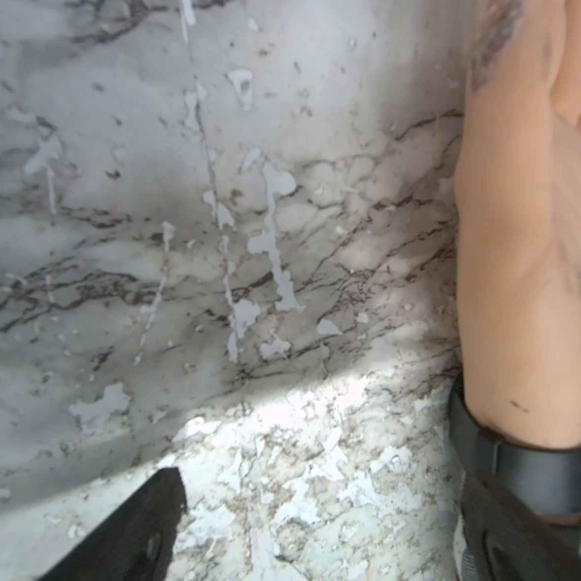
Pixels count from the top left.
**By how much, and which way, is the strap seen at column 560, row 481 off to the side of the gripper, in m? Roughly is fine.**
Right by 0.08 m

